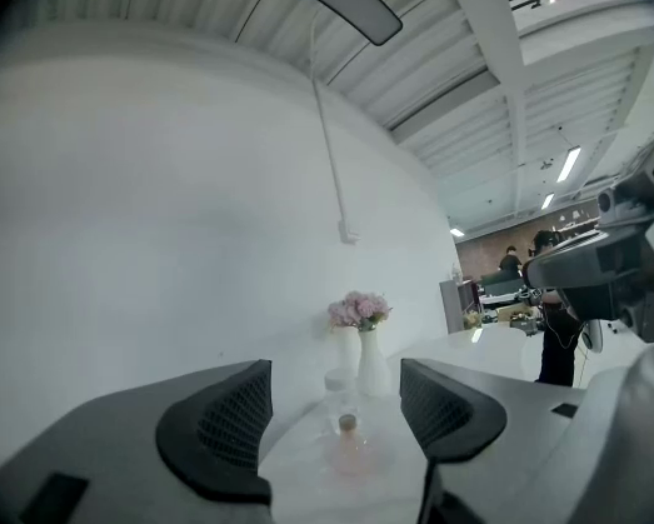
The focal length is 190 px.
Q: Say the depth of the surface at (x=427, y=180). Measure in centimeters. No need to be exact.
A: 211 cm
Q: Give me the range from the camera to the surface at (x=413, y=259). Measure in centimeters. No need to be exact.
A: 120 cm
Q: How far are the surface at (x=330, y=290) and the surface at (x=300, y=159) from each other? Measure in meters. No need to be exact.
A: 0.57 m
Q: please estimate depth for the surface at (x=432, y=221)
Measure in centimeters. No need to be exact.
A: 174 cm
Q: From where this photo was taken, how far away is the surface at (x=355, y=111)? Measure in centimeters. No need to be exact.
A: 133 cm
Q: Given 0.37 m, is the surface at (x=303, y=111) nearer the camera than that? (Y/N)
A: N
